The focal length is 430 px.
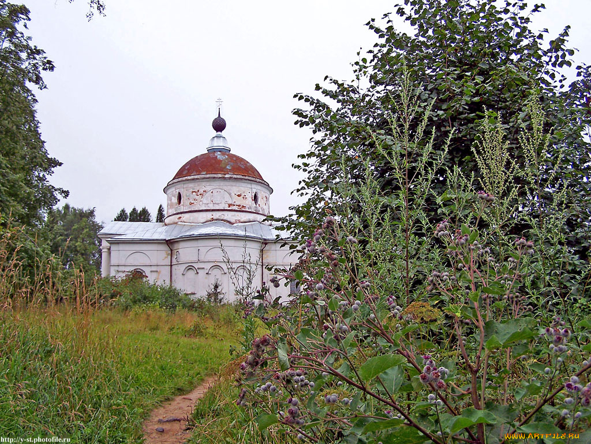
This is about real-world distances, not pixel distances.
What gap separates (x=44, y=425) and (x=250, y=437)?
1.77m

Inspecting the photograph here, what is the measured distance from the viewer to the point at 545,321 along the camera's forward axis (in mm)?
2287

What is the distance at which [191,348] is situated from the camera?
820cm

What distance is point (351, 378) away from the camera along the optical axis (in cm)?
201

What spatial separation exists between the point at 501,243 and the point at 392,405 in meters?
1.66

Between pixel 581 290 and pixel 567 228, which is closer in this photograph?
pixel 581 290

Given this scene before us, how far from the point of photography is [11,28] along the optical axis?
14.2 metres

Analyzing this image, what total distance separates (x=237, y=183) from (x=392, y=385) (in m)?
24.9

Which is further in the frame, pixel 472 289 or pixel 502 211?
pixel 502 211

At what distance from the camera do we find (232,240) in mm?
22547

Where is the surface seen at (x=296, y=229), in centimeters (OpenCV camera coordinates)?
(1, 10, 553)

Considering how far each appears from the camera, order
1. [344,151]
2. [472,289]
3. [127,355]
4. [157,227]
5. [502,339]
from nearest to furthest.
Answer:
[502,339] → [472,289] → [344,151] → [127,355] → [157,227]

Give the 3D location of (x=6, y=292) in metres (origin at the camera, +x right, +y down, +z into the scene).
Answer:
(-3.44, 0.83, 5.13)

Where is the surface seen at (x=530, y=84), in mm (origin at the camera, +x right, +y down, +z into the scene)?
(2254, -1314, 4137)

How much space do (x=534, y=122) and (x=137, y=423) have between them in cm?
422

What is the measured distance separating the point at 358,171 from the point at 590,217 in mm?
2049

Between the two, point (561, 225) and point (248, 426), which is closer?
point (561, 225)

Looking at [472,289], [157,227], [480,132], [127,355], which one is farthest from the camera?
[157,227]

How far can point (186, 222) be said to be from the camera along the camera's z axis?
25.8m

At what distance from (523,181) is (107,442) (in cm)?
426

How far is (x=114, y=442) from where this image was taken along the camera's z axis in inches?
149

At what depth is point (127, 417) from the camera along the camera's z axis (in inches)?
166

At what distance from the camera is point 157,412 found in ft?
15.8
